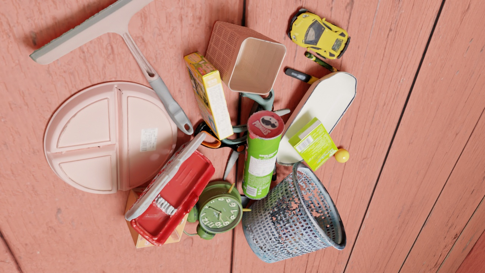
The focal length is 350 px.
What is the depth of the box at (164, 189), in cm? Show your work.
Opposite edges: (208, 134), (132, 227)
True size parallel to the image plane ≈ 21.9 cm
Size in the image = √((208 - 132)² + (227 - 134)²) = 120 px
Depth = focal length × true size / size in the image = 350 × 21.9 / 120 = 63.9 cm
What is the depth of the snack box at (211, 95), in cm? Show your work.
Opposite edges: (197, 51), (222, 139)
True size parallel to the image plane ≈ 16.3 cm
Size in the image = √((222 - 197)² + (139 - 51)²) = 91 px
Depth = focal length × true size / size in the image = 350 × 16.3 / 91 = 62.7 cm
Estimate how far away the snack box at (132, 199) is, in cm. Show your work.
Opposite edges: (125, 220), (187, 220)
True size parallel to the image plane ≈ 12.5 cm
Size in the image = 187 - 125 = 62 px
Depth = focal length × true size / size in the image = 350 × 12.5 / 62 = 70.6 cm
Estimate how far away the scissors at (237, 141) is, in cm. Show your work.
Opposite edges: (272, 94), (222, 179)
True size parallel to the image plane ≈ 21.7 cm
Size in the image = √((272 - 222)² + (179 - 94)²) = 99 px
Depth = focal length × true size / size in the image = 350 × 21.7 / 99 = 76.7 cm
